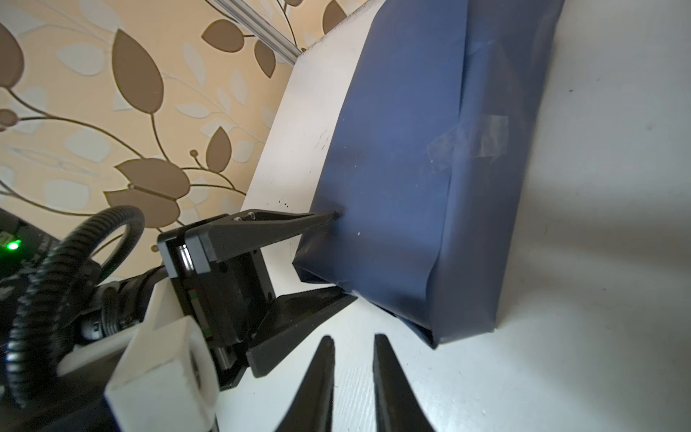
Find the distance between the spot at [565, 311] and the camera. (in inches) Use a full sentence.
The camera sees the spot at [565, 311] at a depth of 5.0in.
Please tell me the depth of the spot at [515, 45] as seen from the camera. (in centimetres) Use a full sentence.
The range from the camera to the spot at [515, 45] is 13.5cm.
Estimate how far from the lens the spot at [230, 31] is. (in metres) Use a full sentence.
The spot at [230, 31] is at a depth of 0.616m.
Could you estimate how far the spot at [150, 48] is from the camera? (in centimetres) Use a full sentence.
From where the picture was taken, the spot at [150, 48] is about 52.8cm away.
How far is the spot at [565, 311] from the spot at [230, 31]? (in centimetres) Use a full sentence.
The distance of the spot at [565, 311] from the spot at [230, 31] is about 80.6cm.
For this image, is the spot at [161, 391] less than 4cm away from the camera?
No
